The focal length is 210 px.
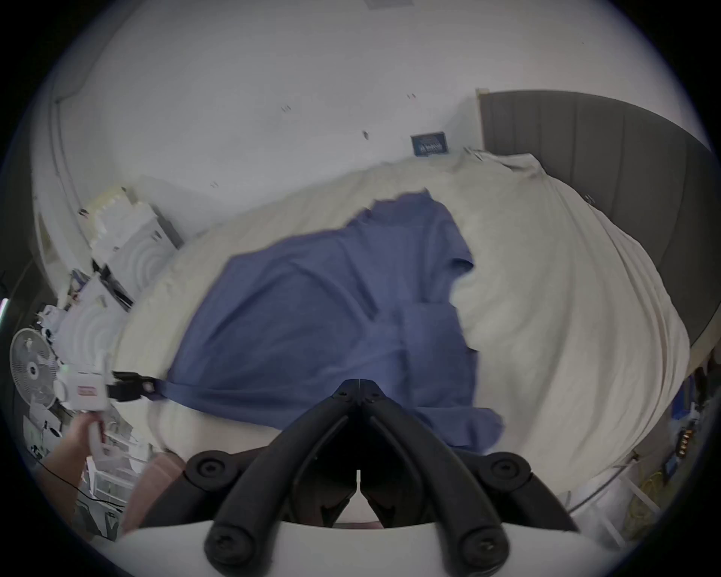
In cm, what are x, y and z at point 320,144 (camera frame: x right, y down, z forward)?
(-20.5, -74.4, 92.2)

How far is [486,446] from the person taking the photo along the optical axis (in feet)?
0.432

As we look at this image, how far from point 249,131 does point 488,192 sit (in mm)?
1185

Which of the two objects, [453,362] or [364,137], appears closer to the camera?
[453,362]

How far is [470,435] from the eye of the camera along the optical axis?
0.144 m

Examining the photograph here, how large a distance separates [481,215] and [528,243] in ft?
0.405

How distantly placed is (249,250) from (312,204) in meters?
0.282

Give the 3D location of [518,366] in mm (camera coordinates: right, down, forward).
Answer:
(174, 86, 184)

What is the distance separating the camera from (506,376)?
183 mm

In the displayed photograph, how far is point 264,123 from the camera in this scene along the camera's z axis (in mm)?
825

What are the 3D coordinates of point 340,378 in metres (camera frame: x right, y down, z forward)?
(-0.024, 0.107, 0.238)

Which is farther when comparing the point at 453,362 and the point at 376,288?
the point at 376,288

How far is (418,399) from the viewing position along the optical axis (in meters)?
0.184

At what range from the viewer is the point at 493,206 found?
38.6 centimetres

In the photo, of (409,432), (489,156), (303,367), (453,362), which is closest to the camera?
(409,432)

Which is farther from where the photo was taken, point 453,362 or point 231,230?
point 231,230

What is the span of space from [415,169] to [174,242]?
180.0 cm

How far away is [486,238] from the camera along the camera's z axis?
1.088ft

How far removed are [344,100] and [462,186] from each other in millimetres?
769

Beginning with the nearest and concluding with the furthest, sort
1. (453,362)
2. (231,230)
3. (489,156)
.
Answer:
1. (453,362)
2. (489,156)
3. (231,230)

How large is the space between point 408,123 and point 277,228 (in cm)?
81.9

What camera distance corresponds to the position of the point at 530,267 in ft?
0.854

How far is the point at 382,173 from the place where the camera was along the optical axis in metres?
0.785
